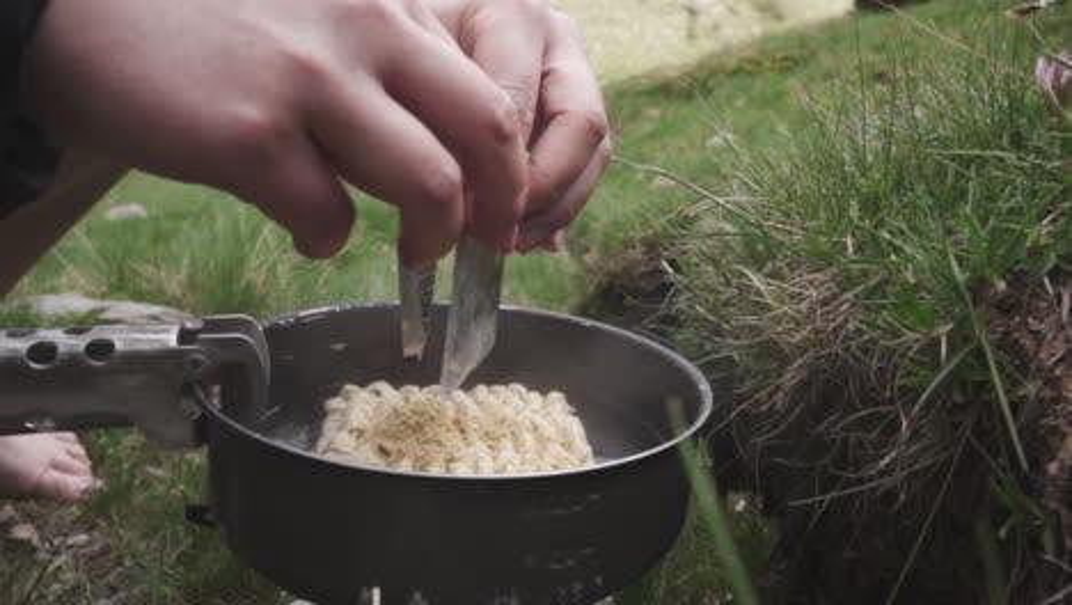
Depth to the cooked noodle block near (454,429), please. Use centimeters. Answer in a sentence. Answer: Along the camera's viewing axis, the cooked noodle block near (454,429) is 62.3 centimeters out.
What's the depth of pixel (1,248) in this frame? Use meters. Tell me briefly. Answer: Pixel (1,248) is at a depth of 0.649 meters.
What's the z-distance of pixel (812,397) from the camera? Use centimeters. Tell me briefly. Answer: Looking through the camera, pixel (812,397) is about 56.9 centimeters away.
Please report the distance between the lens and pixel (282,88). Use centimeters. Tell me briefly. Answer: The distance from the camera to pixel (282,88) is 39.9 centimeters.
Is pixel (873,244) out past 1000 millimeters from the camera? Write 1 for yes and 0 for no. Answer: 0
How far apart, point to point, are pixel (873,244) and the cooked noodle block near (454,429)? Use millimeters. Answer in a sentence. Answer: From pixel (873,244) to the cooked noodle block near (454,429) it is 173 millimeters.
